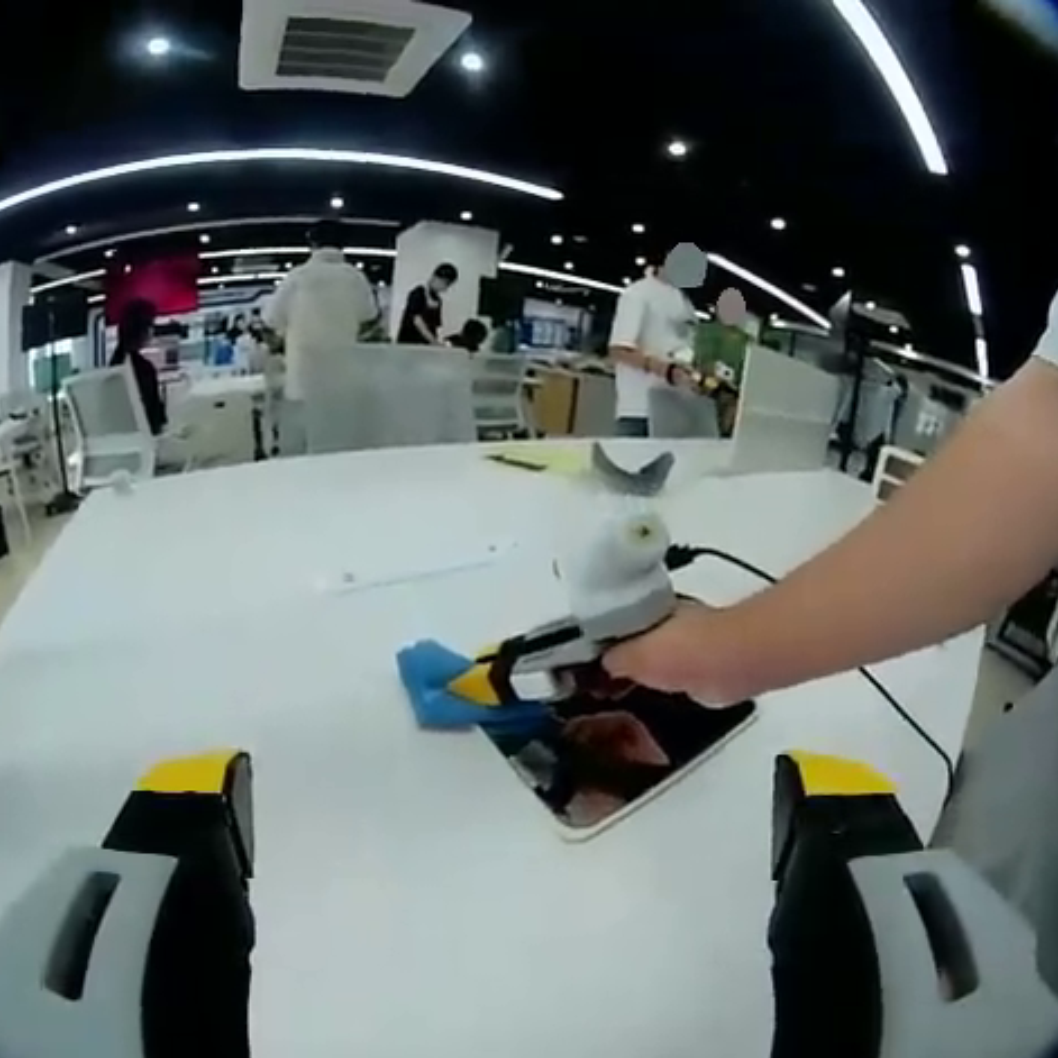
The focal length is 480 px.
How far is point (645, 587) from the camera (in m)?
0.29
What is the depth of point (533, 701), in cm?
36.1
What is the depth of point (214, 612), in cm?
45.2
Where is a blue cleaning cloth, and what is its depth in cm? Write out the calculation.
Pixel: (425, 663)
Edge pixels: (397, 669), (532, 732)
Size in pixels = sqrt((532 - 397)^2 + (732 - 669)^2) = 149 px
Real size ≈ 12.1 cm
Distance from the camera = focal length * real size / size in pixels = 480 * 12.1 / 149 = 39.0 cm
